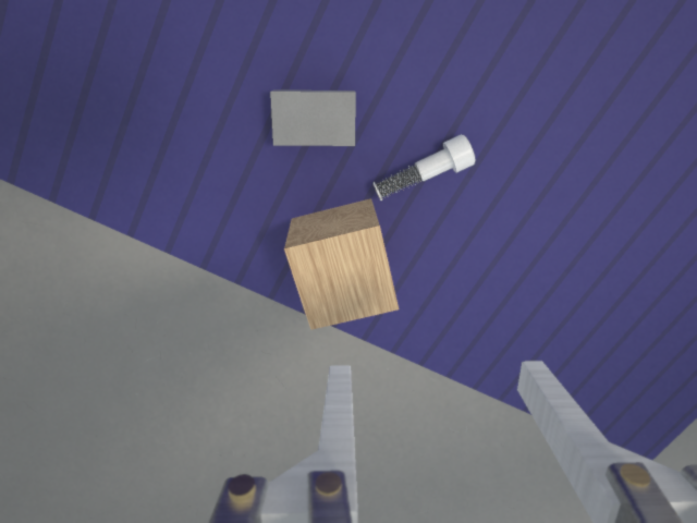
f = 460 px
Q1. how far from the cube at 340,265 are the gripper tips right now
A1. 9.3 cm

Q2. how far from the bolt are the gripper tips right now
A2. 12.5 cm

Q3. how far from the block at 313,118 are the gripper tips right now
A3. 13.3 cm

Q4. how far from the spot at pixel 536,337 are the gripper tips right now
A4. 17.9 cm

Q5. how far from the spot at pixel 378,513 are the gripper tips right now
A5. 26.0 cm

